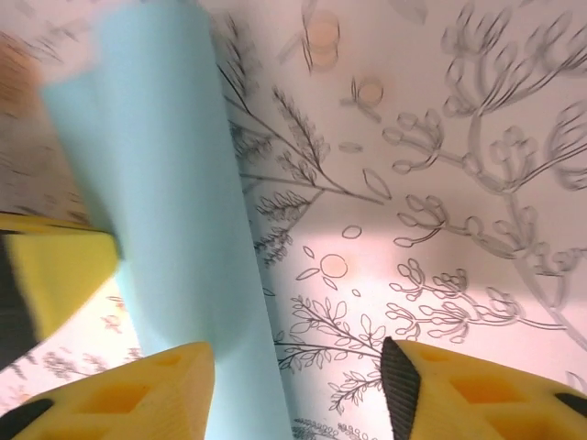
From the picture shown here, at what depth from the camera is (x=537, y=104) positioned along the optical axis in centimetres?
8.7

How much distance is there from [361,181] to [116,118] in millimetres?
81

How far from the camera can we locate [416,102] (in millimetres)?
95

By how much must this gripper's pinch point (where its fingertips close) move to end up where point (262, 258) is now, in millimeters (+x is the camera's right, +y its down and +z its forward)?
(-13, -22, 33)

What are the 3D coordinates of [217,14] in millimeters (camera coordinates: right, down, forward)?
(-23, -59, 102)

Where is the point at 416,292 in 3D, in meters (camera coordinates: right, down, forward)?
(0.038, 0.023, 0.113)

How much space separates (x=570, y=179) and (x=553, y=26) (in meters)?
0.037

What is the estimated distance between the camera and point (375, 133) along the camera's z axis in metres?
0.101

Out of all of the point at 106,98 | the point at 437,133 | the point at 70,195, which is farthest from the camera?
the point at 70,195

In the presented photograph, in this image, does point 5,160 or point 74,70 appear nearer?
point 74,70

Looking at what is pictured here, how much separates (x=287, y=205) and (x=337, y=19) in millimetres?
55

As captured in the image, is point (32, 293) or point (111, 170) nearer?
point (32, 293)

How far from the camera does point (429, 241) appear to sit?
10.6 cm

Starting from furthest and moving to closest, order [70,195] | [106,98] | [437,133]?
1. [70,195]
2. [106,98]
3. [437,133]

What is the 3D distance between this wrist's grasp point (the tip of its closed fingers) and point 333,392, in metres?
0.056

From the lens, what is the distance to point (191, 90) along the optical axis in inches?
4.03

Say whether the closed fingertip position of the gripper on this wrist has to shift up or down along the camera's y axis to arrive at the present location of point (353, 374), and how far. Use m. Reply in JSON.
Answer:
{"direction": "down", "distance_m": 0.022}

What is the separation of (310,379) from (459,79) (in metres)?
0.115

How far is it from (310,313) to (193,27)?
0.098 m

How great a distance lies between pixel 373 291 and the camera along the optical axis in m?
0.118

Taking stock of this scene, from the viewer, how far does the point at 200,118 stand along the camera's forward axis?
105 mm

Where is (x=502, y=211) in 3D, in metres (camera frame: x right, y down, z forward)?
(0.057, -0.002, 0.098)

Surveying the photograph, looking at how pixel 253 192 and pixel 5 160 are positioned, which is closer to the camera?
pixel 253 192

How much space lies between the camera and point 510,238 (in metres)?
0.100

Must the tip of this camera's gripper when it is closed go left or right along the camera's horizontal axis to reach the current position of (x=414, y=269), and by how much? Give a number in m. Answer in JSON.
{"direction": "right", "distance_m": 0.035}

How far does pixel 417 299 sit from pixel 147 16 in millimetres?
117

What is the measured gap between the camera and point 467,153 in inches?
3.76
